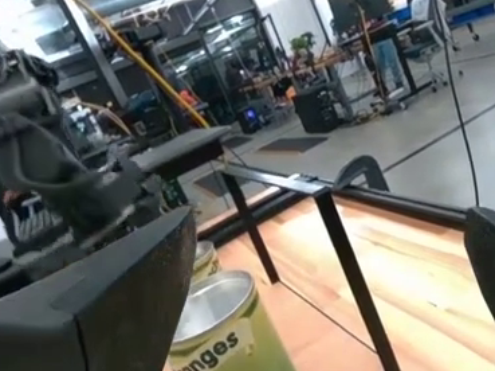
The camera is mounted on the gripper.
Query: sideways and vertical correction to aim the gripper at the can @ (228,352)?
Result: Left: 1.9 inches; down: 5.4 inches
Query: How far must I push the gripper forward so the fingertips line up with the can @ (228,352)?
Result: 3.6 inches
